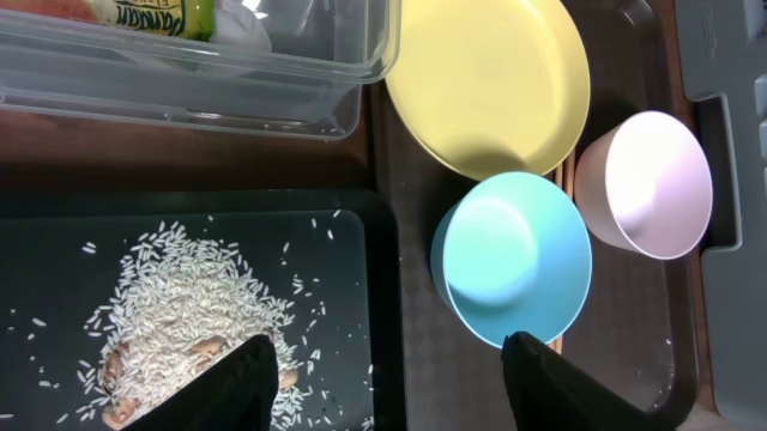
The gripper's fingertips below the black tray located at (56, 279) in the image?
Yes.

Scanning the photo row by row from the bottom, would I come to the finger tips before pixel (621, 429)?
No.

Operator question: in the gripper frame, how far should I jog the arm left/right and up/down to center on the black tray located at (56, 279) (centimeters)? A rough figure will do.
The in-plane displacement from the gripper axis to the black tray located at (56, 279) amounts to 18 centimeters left and 5 centimeters down.

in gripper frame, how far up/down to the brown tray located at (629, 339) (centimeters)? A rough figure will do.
The up/down move of the end effector in its own frame that lines it up with the brown tray located at (629, 339) is 18 centimeters down.

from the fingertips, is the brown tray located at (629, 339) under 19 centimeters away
no

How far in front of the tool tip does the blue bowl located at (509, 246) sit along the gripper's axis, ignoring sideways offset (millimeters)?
That'd be 194 millimeters.

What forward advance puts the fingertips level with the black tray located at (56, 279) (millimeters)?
It's 107 millimeters.

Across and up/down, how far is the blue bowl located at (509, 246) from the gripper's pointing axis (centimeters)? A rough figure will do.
In gripper coordinates, pointing the fingers straight at the blue bowl located at (509, 246) calls for a shift of 10 centimeters right and 8 centimeters down.

